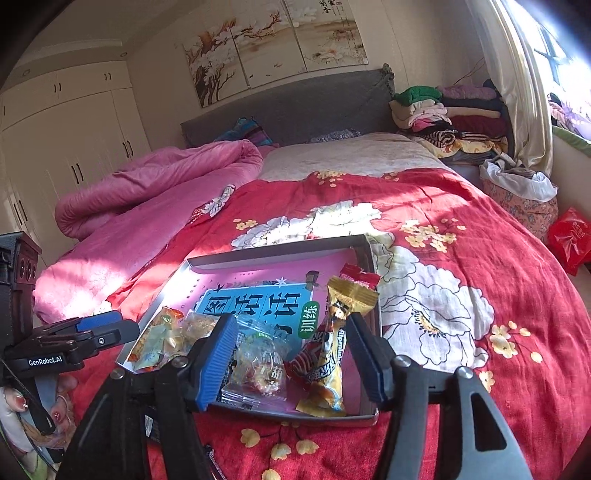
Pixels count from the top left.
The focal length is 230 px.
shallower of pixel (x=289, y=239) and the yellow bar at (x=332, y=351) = yellow bar at (x=332, y=351)
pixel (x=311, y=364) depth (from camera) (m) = 0.168
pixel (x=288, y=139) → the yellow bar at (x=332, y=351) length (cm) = 204.4
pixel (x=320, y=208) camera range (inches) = 18.7
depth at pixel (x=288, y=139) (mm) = 1843
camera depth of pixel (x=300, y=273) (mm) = 304
